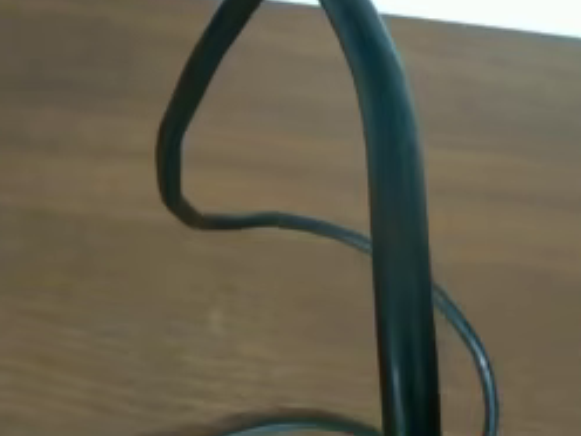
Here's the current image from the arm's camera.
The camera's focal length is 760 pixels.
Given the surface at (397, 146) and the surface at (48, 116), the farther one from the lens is the surface at (48, 116).
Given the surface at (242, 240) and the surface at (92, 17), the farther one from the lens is the surface at (92, 17).
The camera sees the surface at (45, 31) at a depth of 48.7 cm.
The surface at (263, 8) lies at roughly 47.6 cm from the camera.
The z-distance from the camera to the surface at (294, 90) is 45.3 cm.
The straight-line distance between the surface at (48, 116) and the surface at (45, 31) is 5.7 cm.
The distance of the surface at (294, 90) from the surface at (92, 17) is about 13.2 cm.
